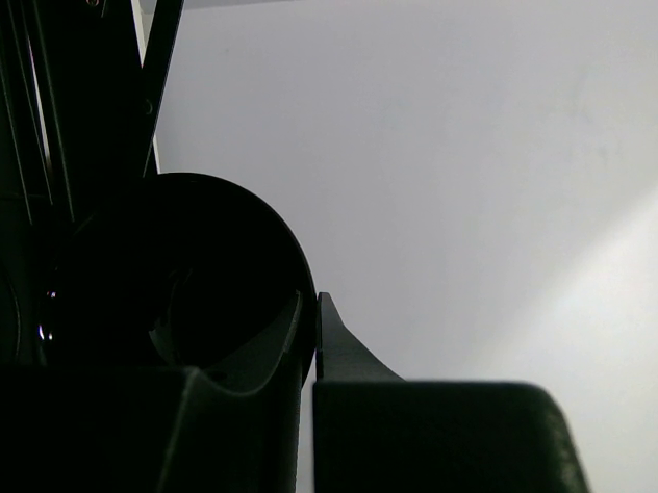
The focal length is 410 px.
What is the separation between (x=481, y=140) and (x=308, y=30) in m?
0.298

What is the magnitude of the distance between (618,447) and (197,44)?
0.885 m

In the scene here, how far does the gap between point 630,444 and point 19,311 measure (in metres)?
0.819

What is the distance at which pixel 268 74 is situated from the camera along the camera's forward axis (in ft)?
1.901

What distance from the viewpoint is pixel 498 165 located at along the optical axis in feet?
1.989

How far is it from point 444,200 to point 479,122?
12.7cm

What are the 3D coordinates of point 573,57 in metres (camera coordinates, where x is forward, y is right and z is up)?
(0.607, 0.365, 0.283)

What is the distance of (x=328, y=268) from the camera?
593 millimetres

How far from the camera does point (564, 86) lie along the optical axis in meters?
0.608

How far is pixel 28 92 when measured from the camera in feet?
0.607

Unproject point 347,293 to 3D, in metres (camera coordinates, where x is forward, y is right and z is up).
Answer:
(0.596, 0.027, -0.069)

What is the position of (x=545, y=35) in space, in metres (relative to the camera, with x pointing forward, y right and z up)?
(0.603, 0.321, 0.313)

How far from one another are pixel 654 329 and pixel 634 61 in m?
0.413

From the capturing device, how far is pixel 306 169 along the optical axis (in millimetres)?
587

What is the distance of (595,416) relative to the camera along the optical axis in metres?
0.631

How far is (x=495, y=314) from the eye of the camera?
2.009ft

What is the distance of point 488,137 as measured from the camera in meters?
0.604

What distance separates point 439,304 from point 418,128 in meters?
0.261
